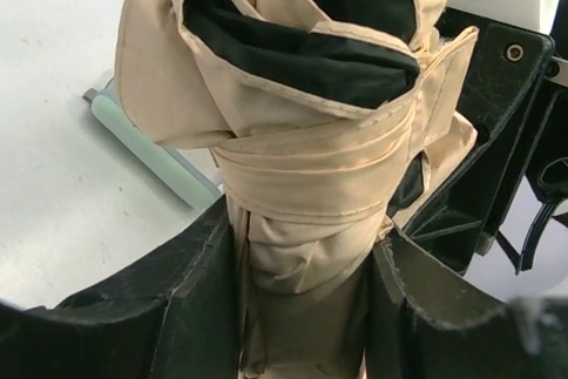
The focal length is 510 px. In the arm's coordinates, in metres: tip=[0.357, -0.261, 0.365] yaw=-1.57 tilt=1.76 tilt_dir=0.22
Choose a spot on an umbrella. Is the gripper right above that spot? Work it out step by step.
Umbrella: pixel (304, 129)
Spot straight below the gripper: below the image
Offset right in the image ≈ -0.037 m
Offset up in the image ≈ -0.041 m (measured in the arm's xy plane; from this camera angle, the point appears above the landing spot)
Image right, in the arm's axes = (cos(yaw), sin(yaw)) = (cos(-1.57), sin(-1.57)) = (0.001, -1.000)
Image up, in the arm's axes = (-sin(yaw), cos(yaw)) = (1.000, 0.001)
Move = offset right × image right + offset up × image up = -0.037 × (0.001, -1.000) + (-0.041) × (1.000, 0.001) = (-0.041, 0.037) m
New position = tip + move = (0.357, -0.261) + (-0.041, 0.037) = (0.316, -0.224) m
Distance to move = √((-0.041)² + 0.037²) = 0.055 m
Lined up (within 0.02 m)? 0.055 ≥ 0.02, so no
